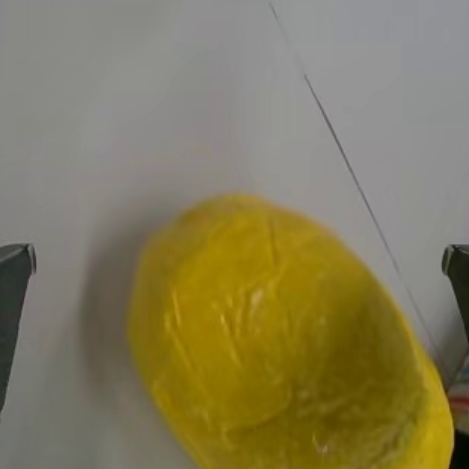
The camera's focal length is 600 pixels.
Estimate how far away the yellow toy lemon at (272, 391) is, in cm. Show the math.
Physical size ≈ 4.4 cm
Endpoints: (191, 455), (391, 299)
Size in pixels = √((391 − 191)² + (455 − 299)²) = 254 px
Distance from the camera = focal length × physical size / size in pixels = 600 × 4.4 / 254 = 10.4 cm
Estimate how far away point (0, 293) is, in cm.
8.6
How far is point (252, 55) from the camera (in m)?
0.18
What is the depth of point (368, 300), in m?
0.10
